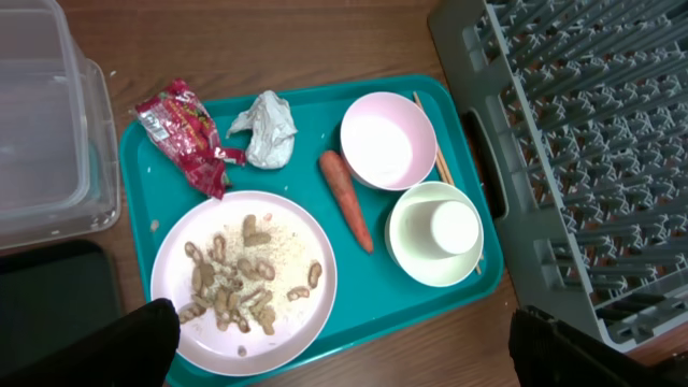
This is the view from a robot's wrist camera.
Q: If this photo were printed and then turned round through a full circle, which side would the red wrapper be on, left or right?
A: left
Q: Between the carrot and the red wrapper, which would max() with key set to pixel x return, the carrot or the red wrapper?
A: the carrot
